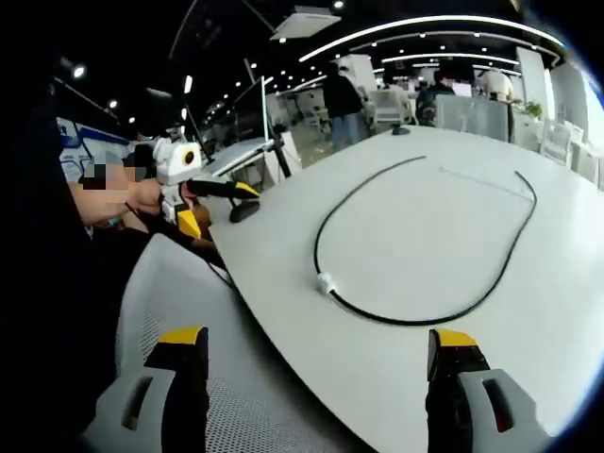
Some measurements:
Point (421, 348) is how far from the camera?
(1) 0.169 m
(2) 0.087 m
(1)
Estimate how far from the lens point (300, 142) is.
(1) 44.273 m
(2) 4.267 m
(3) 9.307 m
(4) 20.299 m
(2)
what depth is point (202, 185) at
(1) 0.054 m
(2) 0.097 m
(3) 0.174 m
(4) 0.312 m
(4)
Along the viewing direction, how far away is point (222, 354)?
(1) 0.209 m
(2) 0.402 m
(1)
